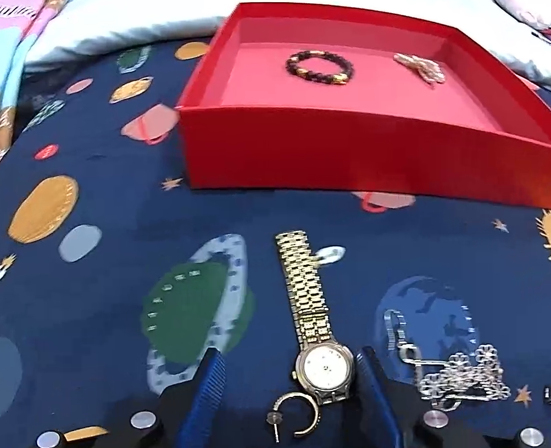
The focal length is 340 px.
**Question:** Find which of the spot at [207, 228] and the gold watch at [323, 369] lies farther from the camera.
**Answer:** The spot at [207, 228].

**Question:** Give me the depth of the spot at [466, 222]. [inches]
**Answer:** 6 inches.

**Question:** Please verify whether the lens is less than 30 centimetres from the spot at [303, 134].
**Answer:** Yes.

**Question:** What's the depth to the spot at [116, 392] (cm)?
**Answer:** 11 centimetres.

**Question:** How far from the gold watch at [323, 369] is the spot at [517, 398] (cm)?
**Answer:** 9 centimetres.

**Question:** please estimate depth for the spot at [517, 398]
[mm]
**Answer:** 105 millimetres.

